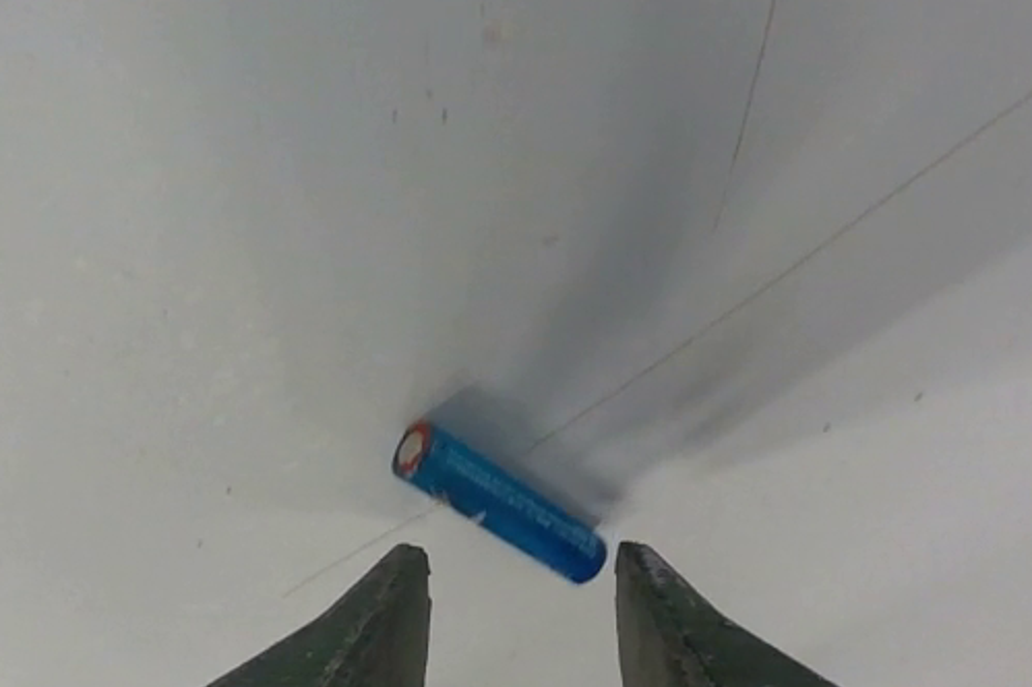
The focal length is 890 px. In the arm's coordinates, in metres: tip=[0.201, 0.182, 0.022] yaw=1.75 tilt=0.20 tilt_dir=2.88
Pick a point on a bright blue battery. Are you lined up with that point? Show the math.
Bright blue battery: pixel (441, 464)
Going straight down, the gripper lands at: (518, 530)
Error right in the picture ≈ -0.012 m
Error up in the picture ≈ 0.014 m
Picture right, in the arm's axes = (cos(yaw), sin(yaw)) = (cos(1.75), sin(1.75)) = (-0.178, 0.984)
Picture up, in the arm's axes = (-sin(yaw), cos(yaw)) = (-0.984, -0.178)
Move = error right * picture right + error up * picture up = -0.012 * (-0.178, 0.984) + 0.014 * (-0.984, -0.178) = (-0.012, -0.014) m
Goal = tip + move = (0.201, 0.182) + (-0.012, -0.014) = (0.189, 0.168) m
Distance to move = sqrt((-0.012)^2 + (-0.014)^2) = 0.018 m
Lined up (within 0.02 m)? 0.018 < 0.02, so yes
